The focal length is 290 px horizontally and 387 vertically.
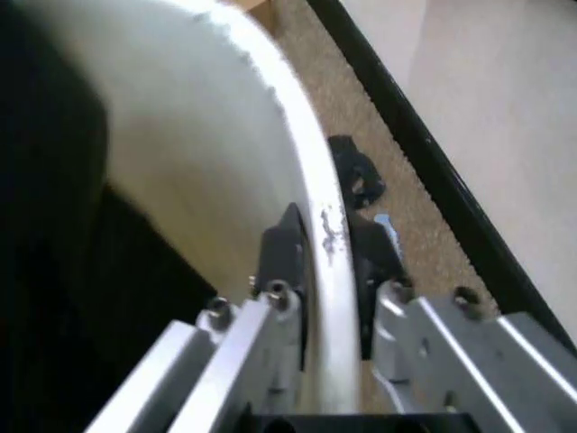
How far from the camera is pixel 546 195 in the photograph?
0.240 m

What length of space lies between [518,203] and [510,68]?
94 mm

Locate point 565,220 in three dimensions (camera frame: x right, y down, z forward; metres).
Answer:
(0.229, 0.002, 0.233)

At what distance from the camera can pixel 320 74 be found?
45.4cm

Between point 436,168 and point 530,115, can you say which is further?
point 436,168

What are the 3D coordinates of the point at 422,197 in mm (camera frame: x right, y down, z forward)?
(180, -19, 377)

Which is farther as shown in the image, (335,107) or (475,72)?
(335,107)

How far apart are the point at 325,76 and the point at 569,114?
0.995 ft

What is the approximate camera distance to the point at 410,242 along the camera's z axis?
0.363m

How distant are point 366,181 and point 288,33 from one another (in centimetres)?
23.9

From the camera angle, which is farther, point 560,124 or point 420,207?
point 420,207

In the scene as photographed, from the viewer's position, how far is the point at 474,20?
247 millimetres

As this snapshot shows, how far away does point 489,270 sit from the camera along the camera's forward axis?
0.323 metres

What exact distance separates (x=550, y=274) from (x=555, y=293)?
0.047 feet

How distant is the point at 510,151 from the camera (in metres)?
0.257

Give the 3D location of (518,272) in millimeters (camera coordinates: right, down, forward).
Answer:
(239, 43, 292)

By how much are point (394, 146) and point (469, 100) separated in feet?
0.413

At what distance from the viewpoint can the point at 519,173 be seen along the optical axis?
0.839 ft

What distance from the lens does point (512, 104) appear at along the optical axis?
0.790 ft

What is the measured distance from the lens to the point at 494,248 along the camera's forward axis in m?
0.309

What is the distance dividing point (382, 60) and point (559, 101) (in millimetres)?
208
